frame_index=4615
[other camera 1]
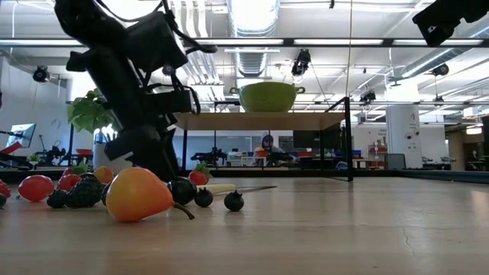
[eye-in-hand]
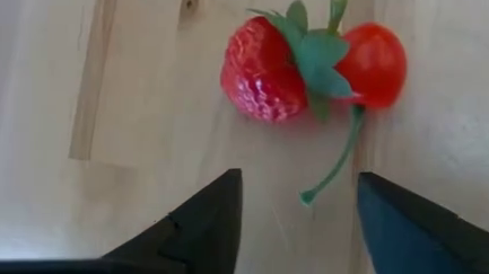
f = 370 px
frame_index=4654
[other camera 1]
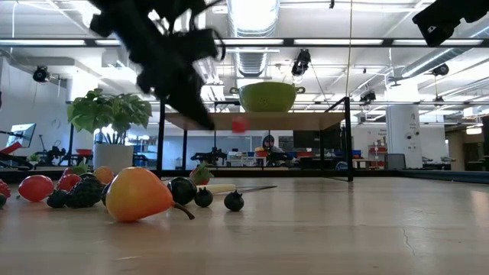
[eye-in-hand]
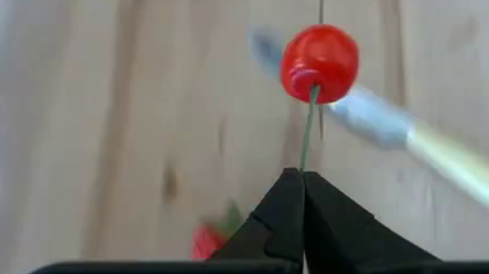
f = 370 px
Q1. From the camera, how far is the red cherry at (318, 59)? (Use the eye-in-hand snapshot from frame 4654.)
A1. Approx. 0.106 m.

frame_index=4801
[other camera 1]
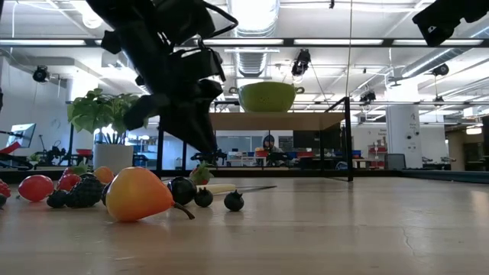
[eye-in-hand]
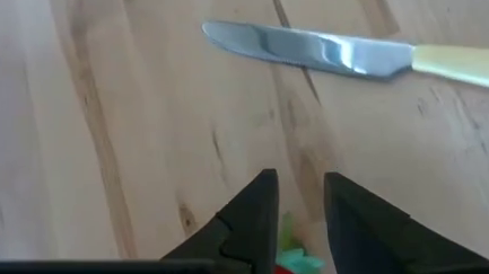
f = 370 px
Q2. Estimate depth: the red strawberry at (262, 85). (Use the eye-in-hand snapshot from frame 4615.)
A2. Approx. 0.102 m.

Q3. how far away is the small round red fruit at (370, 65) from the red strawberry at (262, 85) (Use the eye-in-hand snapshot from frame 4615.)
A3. Approx. 0.030 m.

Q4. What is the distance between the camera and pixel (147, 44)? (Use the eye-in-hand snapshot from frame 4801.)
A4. Approx. 0.209 m.

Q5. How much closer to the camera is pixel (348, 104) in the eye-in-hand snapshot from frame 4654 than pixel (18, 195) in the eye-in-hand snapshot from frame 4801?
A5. 0.055 m.

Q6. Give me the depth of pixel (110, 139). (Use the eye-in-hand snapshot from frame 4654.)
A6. Approx. 0.224 m.

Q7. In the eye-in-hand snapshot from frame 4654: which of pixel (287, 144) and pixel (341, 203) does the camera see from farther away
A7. Pixel (287, 144).

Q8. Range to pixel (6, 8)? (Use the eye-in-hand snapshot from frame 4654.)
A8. Approx. 0.278 m.

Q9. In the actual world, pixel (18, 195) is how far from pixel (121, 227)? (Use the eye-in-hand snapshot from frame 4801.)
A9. Approx. 0.087 m.

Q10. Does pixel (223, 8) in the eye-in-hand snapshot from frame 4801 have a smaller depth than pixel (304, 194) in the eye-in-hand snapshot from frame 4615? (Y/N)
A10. N.

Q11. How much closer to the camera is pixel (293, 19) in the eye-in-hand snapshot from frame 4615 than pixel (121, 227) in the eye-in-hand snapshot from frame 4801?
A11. 0.105 m.

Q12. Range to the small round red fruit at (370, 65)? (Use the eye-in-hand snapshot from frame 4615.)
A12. Approx. 0.097 m.

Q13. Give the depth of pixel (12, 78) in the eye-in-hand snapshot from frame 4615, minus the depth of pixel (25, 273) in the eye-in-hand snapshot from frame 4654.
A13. -0.041 m.

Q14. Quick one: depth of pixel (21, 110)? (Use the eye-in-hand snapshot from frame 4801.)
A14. Approx. 0.249 m.

